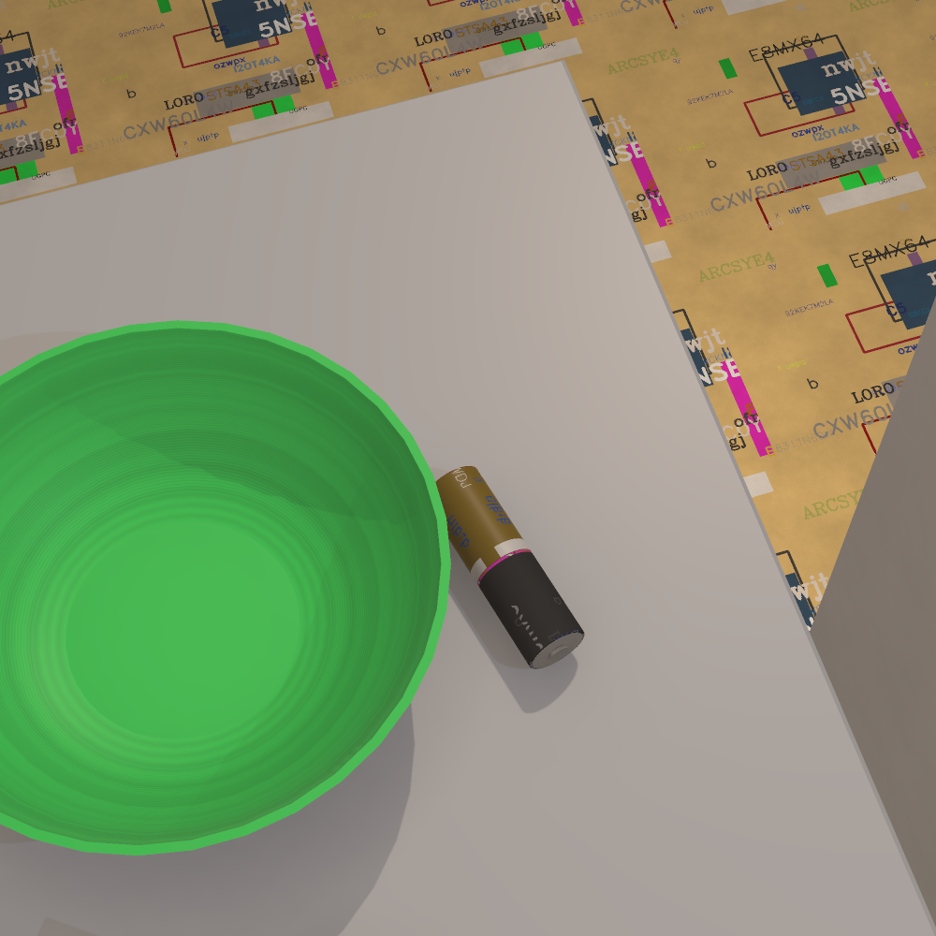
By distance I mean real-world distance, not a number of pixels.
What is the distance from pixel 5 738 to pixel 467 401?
0.644ft

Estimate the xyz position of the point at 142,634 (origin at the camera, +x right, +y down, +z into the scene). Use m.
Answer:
(-0.108, 0.055, 0.611)

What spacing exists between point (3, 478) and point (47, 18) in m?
1.43

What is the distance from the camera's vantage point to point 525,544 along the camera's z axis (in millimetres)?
611

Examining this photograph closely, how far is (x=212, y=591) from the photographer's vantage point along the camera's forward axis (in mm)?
617

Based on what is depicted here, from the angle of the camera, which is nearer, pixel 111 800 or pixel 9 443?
pixel 111 800

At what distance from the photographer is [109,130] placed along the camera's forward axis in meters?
1.86

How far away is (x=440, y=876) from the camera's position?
575 mm

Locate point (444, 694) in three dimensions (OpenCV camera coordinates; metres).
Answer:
(-0.008, 0.074, 0.603)

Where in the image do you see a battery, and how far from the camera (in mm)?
[506,570], 600 mm

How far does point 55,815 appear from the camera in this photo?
1.807ft

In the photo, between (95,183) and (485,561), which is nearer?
(485,561)

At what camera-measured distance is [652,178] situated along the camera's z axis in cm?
181.8

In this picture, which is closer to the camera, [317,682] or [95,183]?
[317,682]

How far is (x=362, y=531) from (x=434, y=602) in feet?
0.18

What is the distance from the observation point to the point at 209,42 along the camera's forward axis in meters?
1.91

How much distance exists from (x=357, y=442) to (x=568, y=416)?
0.277ft

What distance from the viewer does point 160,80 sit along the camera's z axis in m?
1.89
